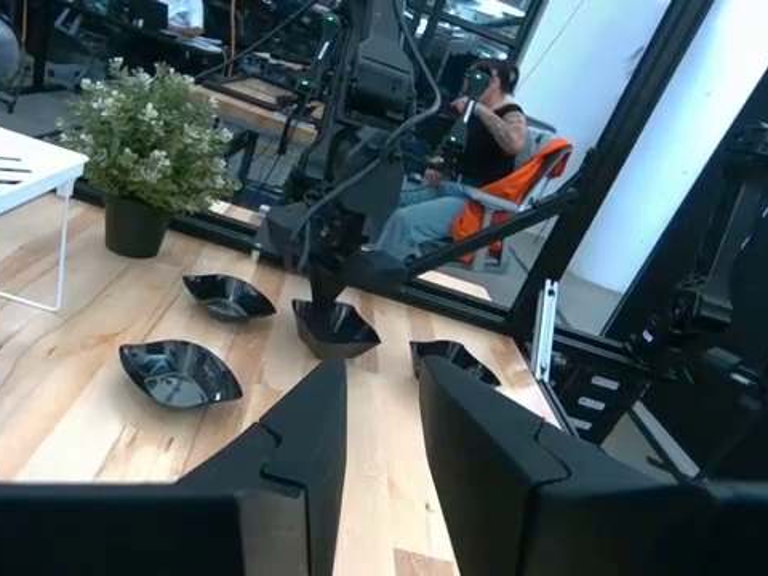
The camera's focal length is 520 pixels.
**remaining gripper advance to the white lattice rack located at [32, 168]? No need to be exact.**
The white lattice rack is 316 mm ahead.

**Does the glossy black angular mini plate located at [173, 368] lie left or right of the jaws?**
Left.

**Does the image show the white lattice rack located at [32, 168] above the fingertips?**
Yes.

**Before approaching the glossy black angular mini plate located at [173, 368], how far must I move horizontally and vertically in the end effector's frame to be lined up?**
It's 155 mm left and 159 mm down.

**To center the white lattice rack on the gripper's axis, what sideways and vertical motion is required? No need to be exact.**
Shift 253 mm left and 9 mm up.

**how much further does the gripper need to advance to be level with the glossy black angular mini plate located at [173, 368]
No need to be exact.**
Roughly 303 mm.

